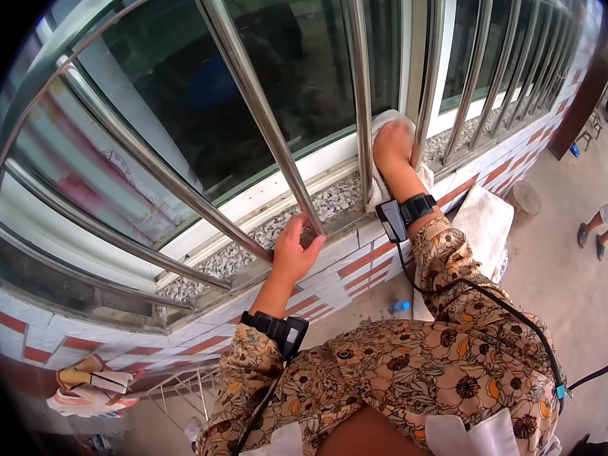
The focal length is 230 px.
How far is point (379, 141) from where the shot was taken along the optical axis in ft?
1.27

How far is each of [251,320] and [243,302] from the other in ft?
0.39

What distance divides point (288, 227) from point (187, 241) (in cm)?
25.1

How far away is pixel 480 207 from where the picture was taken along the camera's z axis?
0.59m

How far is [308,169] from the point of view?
18.26 inches

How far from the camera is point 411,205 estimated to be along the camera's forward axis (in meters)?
0.34

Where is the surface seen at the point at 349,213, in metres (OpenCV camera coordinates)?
(0.085, -0.028, 0.436)

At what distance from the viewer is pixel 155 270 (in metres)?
0.47

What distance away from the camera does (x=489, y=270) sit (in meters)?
0.54

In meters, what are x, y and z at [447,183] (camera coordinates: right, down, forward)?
(0.360, -0.116, 0.504)

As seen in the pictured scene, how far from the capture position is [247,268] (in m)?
0.43

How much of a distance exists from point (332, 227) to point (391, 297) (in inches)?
40.83

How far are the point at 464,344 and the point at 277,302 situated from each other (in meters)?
0.28

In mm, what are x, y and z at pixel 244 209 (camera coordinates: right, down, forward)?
(-121, -37, 460)

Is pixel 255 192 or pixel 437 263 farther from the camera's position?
pixel 255 192

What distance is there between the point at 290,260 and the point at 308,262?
30mm

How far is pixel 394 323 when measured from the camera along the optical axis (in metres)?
0.27

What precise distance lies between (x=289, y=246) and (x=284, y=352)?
173mm

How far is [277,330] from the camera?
0.35 m
